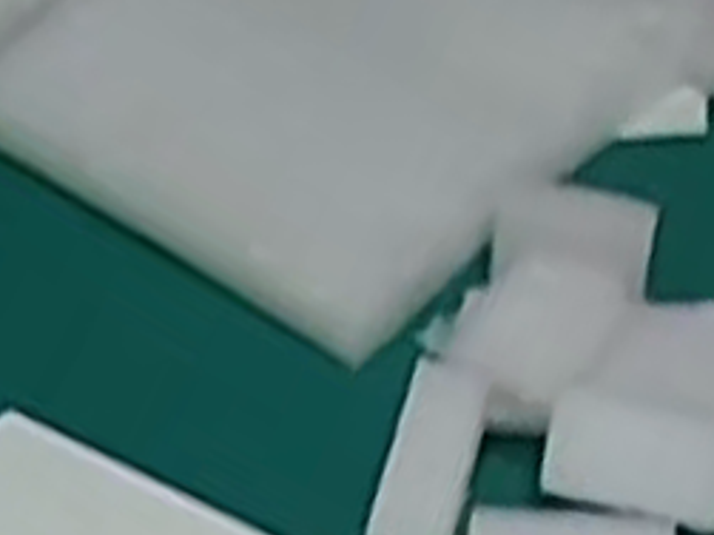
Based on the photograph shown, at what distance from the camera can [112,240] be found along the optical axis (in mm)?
650

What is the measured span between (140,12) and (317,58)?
0.204 ft

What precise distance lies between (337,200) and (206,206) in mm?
43

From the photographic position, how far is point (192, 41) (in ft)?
2.358

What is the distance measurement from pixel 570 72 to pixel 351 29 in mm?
81

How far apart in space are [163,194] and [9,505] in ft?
0.494

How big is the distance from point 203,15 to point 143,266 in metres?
0.123

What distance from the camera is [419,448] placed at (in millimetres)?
542

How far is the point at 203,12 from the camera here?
2.371 feet

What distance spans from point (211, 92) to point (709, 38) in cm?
17.2

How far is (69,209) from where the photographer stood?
66.1cm

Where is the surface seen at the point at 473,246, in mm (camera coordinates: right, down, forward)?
(36, -7, 633)

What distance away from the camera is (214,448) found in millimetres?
572

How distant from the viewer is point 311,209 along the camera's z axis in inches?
27.25

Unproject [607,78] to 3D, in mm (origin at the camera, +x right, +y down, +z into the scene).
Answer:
(86, -65, 694)

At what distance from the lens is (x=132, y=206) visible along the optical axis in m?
0.679

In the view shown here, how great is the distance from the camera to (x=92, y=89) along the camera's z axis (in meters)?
0.694

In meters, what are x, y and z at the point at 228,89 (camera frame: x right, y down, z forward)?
(-0.043, -0.061, 0.712)
